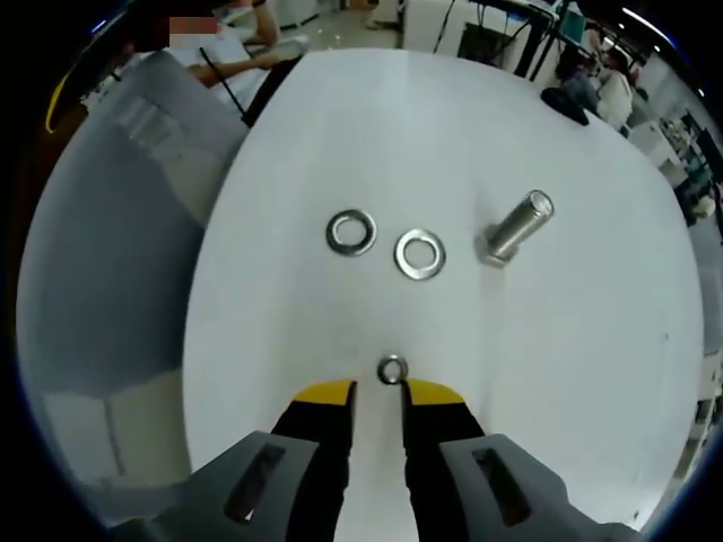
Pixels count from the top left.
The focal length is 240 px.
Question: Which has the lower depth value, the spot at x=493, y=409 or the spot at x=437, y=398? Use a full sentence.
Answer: The nearer to the camera, of the spot at x=493, y=409 and the spot at x=437, y=398, is the spot at x=437, y=398.

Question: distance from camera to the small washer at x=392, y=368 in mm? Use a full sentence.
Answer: Along the camera's viewing axis, the small washer at x=392, y=368 is 137 millimetres out.

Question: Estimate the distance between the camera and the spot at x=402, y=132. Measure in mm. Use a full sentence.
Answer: Relative to the camera, the spot at x=402, y=132 sits at a depth of 194 millimetres.

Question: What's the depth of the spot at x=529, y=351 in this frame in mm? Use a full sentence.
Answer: Measured from the camera, the spot at x=529, y=351 is 136 millimetres away.

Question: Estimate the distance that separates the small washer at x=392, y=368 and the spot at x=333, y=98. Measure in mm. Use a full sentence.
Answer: As the crow flies, the small washer at x=392, y=368 to the spot at x=333, y=98 is 274 millimetres.

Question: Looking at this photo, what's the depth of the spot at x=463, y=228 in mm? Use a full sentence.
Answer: From where the picture was taken, the spot at x=463, y=228 is about 163 millimetres away.

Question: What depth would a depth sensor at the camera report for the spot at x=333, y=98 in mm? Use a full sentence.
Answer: The spot at x=333, y=98 appears at a camera distance of 216 millimetres.

